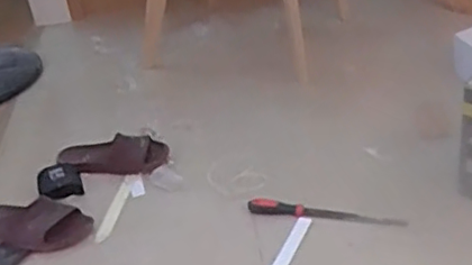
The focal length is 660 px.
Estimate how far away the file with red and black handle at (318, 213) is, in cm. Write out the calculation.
Endpoints: (247, 208), (405, 221)
True span: about 29.1 cm
Span in the image = sqrt((405 - 247)^2 + (221 - 208)^2) = 159 px
Depth = focal length * true span / span in the image = 660 * 29.1 / 159 = 120.8 cm
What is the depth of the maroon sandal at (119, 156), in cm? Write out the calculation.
Endpoints: (57, 154), (169, 154)
True span: about 22.8 cm
Span in the image = 169 - 57 = 112 px
Depth = focal length * true span / span in the image = 660 * 22.8 / 112 = 134.4 cm
